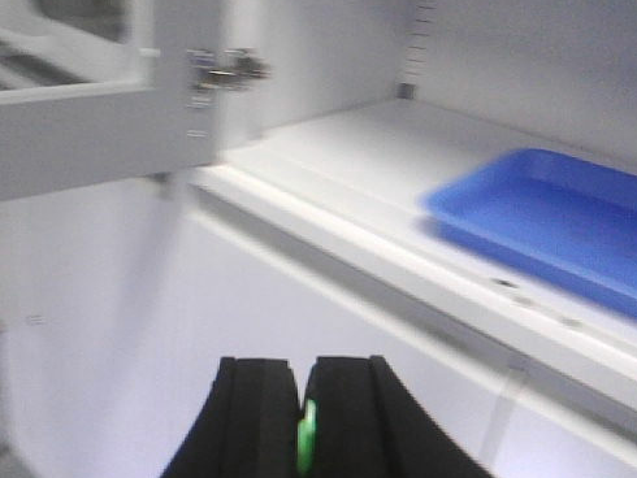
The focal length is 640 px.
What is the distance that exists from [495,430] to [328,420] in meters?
0.463

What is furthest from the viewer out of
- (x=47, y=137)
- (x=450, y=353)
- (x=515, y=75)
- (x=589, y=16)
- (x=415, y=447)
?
(x=515, y=75)

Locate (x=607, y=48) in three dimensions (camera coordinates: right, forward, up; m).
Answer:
(0.359, 0.811, 0.237)

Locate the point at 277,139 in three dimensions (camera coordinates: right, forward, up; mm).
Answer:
(-50, 787, 123)

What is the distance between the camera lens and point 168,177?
74.5cm

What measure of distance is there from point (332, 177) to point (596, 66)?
389 mm

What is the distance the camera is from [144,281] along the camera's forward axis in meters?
0.841

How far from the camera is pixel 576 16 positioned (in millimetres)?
823

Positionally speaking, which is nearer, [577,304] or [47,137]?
[577,304]

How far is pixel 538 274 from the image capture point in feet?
1.755

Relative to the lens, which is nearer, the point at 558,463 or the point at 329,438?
the point at 329,438

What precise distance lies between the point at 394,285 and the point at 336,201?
0.414 feet

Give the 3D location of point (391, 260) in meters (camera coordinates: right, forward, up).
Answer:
(0.064, 0.561, -0.019)

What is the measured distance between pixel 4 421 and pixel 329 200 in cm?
111.6

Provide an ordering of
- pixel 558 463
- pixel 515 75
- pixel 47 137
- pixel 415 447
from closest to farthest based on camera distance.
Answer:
1. pixel 415 447
2. pixel 558 463
3. pixel 47 137
4. pixel 515 75

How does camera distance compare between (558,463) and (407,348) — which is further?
(407,348)

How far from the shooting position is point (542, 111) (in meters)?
0.886

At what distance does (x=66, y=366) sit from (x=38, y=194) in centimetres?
59.1

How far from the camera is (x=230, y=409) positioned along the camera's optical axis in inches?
3.89

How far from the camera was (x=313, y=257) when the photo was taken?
635 mm

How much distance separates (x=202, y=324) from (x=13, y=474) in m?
0.907

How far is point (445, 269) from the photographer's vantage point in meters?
0.551

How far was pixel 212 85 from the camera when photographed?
67.9 centimetres
